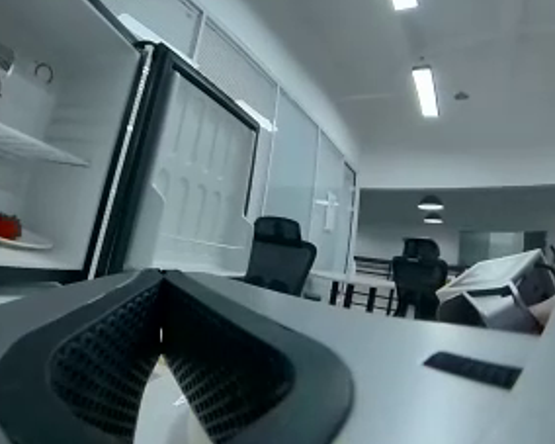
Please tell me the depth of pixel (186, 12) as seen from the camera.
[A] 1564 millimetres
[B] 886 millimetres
A
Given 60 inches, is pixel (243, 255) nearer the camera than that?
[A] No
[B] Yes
B
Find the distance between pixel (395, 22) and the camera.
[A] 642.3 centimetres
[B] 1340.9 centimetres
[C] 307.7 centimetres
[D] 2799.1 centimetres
C
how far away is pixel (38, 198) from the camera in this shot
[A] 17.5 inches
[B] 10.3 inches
A
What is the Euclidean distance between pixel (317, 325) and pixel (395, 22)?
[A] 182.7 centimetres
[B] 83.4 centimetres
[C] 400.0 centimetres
C
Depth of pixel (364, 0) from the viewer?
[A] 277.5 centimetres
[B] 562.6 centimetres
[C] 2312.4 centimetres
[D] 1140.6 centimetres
A
